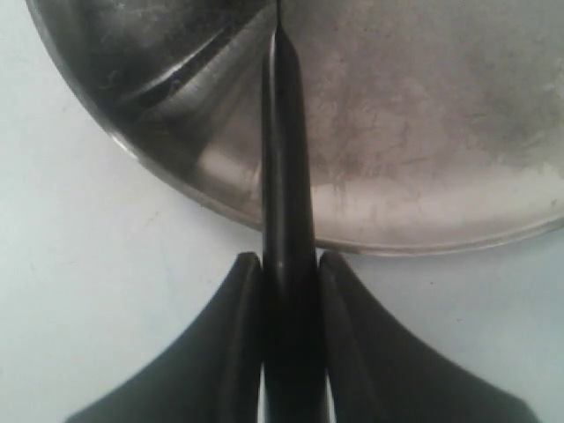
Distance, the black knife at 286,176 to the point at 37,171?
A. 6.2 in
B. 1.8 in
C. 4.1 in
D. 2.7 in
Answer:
C. 4.1 in
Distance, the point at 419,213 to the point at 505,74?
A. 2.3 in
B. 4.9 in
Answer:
A. 2.3 in
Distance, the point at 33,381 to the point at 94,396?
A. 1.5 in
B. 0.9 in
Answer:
B. 0.9 in
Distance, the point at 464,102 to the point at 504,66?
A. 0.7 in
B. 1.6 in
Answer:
A. 0.7 in
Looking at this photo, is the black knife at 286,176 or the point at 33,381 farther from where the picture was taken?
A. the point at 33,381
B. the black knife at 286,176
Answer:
A. the point at 33,381
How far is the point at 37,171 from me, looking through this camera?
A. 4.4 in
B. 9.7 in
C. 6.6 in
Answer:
C. 6.6 in
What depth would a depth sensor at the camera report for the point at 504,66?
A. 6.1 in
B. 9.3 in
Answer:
A. 6.1 in
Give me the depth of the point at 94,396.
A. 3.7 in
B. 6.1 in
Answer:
B. 6.1 in
